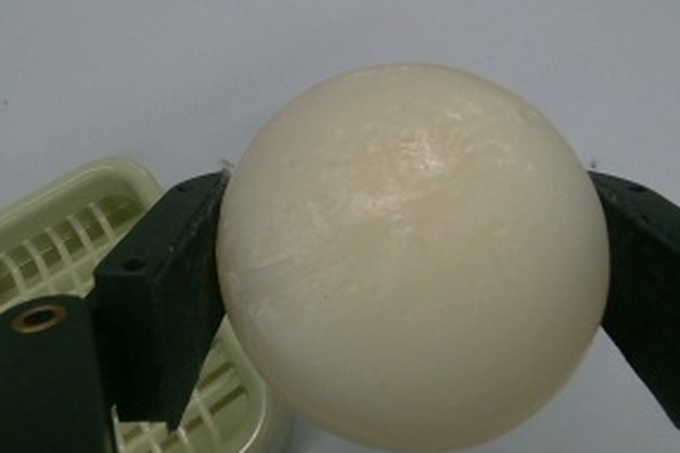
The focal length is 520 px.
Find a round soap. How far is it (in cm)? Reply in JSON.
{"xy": [415, 273], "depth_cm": 7.1}
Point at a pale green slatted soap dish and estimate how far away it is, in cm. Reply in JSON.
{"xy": [22, 257], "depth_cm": 18.9}
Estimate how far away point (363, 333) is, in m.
0.07
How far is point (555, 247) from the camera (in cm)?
7.4
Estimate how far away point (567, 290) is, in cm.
7.4
